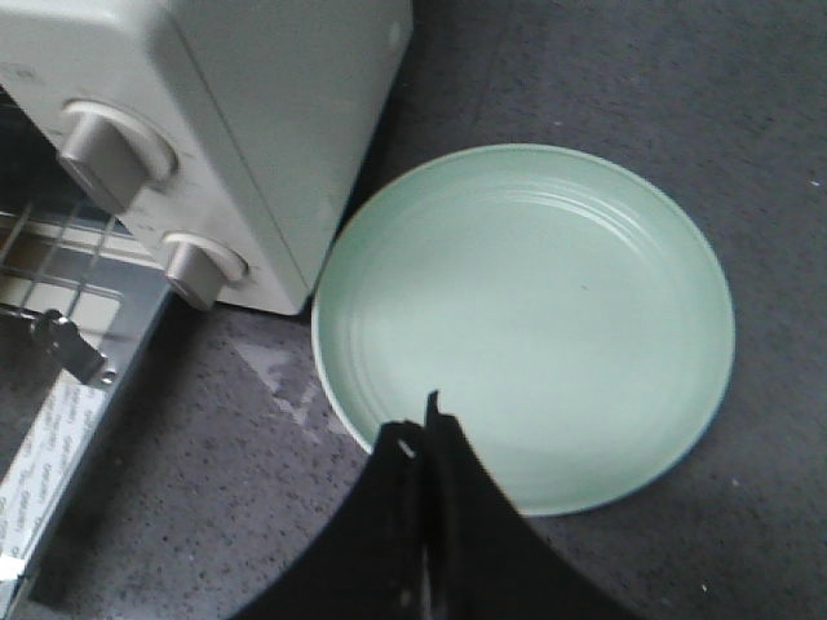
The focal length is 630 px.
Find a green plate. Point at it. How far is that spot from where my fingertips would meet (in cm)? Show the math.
Where the fingertips would meet: at (425, 469), depth ≈ 11.7 cm
Green plate: at (523, 280), depth ≈ 33.7 cm
Forward = object depth - fingertip depth = 33.7 - 11.7 = 22.0 cm
Right of the fingertips ≈ 5.8 cm
Down from the fingertips ≈ -3.9 cm
Total distance = sqrt(forward^2 + right^2 + down^2) = sqrt(22.0^2 + 5.8^2 + (-3.9)^2) = 23.1 cm
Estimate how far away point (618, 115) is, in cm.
38.9
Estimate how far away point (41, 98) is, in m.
0.192
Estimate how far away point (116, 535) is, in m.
0.295
